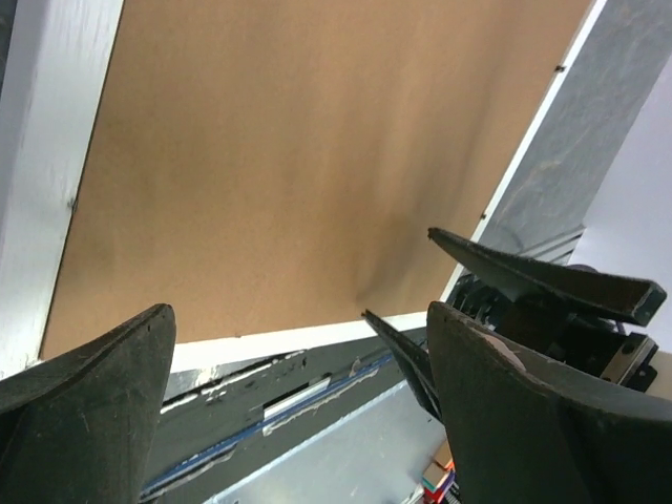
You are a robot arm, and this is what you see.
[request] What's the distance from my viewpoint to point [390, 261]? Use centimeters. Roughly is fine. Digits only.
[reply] 30
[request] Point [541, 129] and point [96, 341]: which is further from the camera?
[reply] point [541, 129]
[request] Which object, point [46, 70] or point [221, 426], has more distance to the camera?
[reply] point [221, 426]
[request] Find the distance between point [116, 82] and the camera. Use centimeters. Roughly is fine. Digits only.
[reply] 13
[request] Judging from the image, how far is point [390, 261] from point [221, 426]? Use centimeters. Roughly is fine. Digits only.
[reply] 16
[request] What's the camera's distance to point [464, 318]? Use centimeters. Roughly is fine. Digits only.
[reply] 12
